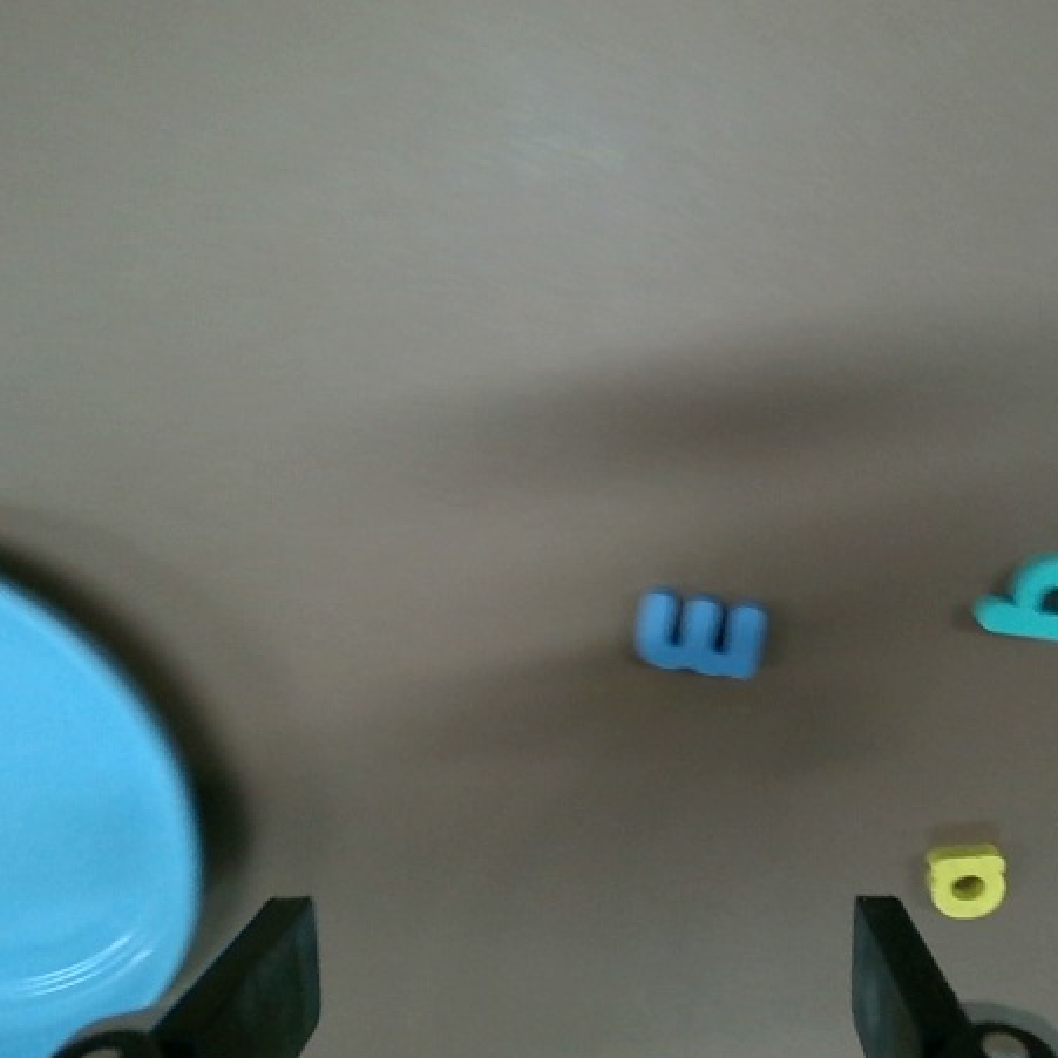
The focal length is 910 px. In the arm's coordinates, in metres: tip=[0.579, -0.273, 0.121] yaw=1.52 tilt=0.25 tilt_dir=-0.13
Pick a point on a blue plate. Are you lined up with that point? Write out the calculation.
Blue plate: at (41, 815)
Where the gripper would land: (619, 634)
Error right in the image ≈ -0.193 m
Error up in the image ≈ -0.059 m
Image right, in the arm's axes = (cos(yaw), sin(yaw)) = (cos(1.52), sin(1.52)) = (0.051, 0.999)
Image up, in the arm's axes = (-sin(yaw), cos(yaw)) = (-0.999, 0.051)
Move = error right × image right + error up × image up = -0.193 × (0.051, 0.999) + (-0.059) × (-0.999, 0.051) = (0.049, -0.196) m
New position = tip + move = (0.579, -0.273) + (0.049, -0.196) = (0.628, -0.469) m
Distance to move = √(0.049² + (-0.196)²) = 0.202 m
Lined up (within 0.02 m)? 0.202 ≥ 0.02, so no
